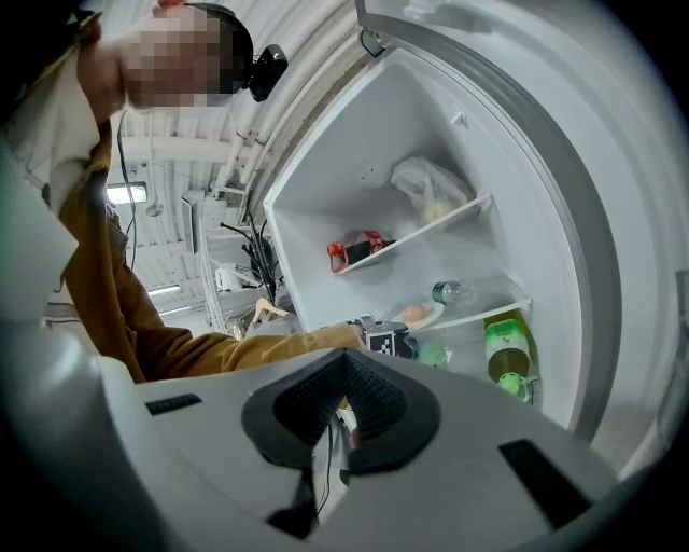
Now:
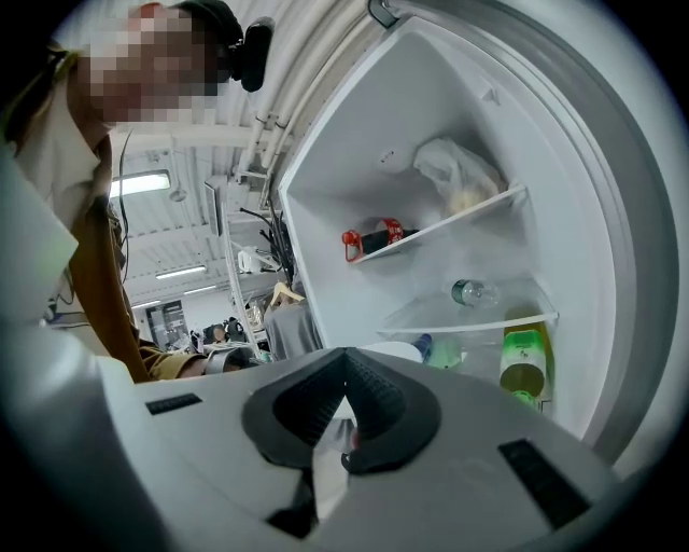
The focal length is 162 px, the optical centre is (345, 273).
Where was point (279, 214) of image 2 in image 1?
[259, 229]
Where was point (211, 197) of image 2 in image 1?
[187, 213]
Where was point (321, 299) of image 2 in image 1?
[309, 309]
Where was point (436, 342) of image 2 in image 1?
[422, 344]
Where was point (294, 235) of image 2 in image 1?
[281, 248]
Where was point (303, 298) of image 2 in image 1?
[287, 312]
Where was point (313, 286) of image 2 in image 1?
[302, 297]
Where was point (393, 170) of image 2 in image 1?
[372, 186]
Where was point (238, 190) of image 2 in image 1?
[215, 205]
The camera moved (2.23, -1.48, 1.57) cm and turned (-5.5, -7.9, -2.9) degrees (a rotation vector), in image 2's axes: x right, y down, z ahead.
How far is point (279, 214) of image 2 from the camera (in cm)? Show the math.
Match in image 1: (259, 229)
Lens distortion: too large to triangulate
Depth ≈ 82.7 cm
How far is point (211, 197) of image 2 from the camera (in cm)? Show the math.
Match in image 1: (187, 213)
Lens distortion: too large to triangulate
Depth ≈ 147.0 cm
